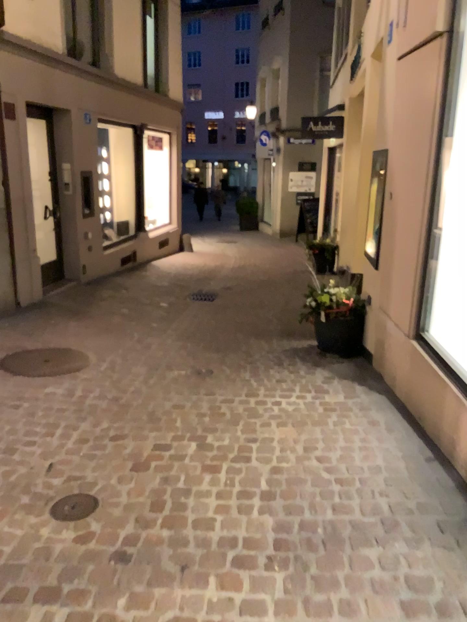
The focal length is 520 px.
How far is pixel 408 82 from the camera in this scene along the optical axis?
3336 millimetres

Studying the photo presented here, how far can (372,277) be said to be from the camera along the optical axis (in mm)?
4254

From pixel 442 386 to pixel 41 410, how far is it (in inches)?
92.4

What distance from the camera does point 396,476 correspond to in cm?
241

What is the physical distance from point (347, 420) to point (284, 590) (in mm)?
1416

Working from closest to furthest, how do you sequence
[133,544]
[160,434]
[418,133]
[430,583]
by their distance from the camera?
[430,583], [133,544], [160,434], [418,133]

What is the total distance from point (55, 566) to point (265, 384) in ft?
6.71

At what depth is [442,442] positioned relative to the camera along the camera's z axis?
8.57ft

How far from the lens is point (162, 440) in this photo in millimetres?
2869

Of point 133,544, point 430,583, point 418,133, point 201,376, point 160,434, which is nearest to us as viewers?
point 430,583

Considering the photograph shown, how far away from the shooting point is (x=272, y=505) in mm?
2232

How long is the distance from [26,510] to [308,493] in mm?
1226

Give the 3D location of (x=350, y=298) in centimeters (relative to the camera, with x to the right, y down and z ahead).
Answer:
(97, -4, 431)

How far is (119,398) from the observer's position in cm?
345

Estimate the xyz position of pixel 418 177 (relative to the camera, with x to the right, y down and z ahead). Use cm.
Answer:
(117, -80, 328)

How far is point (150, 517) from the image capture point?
7.14ft

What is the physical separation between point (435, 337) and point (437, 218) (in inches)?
29.8

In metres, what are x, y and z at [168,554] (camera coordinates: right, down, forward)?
(-0.24, 0.94, 1.96)

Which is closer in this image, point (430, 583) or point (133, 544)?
point (430, 583)

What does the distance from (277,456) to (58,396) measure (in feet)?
5.33

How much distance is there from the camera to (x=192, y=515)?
2186mm

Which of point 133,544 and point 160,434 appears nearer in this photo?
point 133,544

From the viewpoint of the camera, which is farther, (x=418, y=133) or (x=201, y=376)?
(x=201, y=376)
